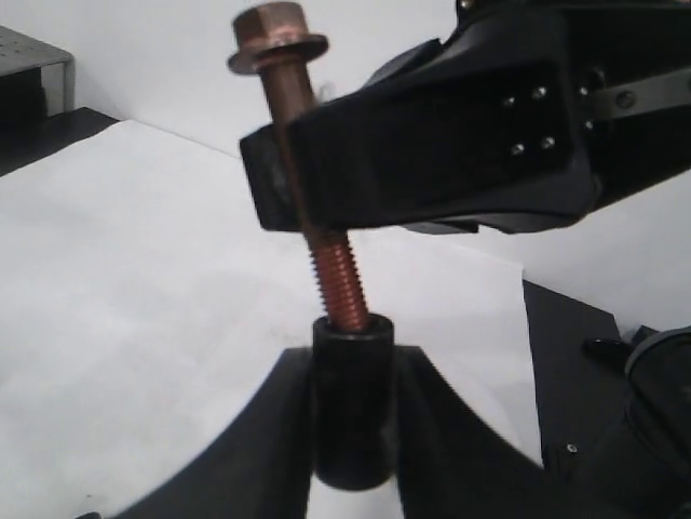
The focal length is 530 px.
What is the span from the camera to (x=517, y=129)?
0.346ft

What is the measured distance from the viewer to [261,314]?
48.3 cm

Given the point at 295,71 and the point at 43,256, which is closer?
the point at 295,71

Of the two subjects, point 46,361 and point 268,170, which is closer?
point 268,170

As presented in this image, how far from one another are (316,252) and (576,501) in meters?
0.06

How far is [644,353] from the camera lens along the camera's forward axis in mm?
387

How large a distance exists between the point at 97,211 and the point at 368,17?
33.7 centimetres

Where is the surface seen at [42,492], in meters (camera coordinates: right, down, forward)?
(-0.178, 0.150, 0.315)

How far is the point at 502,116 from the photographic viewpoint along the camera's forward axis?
0.343 feet

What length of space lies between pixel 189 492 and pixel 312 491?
327mm

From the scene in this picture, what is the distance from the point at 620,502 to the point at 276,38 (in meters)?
0.43

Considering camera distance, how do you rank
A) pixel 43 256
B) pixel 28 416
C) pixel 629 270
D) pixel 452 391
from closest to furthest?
1. pixel 452 391
2. pixel 28 416
3. pixel 43 256
4. pixel 629 270

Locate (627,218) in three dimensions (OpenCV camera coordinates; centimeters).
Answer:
(31.2, -1.9, 59.7)

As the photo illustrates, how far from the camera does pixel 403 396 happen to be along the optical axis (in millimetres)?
96

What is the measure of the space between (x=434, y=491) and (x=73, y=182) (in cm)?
58.3

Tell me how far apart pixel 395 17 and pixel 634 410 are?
0.41m

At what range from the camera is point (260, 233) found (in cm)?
58.1

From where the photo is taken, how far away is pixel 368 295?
0.54 metres

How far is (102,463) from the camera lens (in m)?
0.34

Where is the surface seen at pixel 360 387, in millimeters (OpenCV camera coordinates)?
(3, 29, 102)

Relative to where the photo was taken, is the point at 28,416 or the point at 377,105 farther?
the point at 28,416

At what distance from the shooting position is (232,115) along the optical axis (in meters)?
0.66

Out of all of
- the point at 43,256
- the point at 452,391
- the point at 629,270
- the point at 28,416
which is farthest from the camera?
the point at 629,270
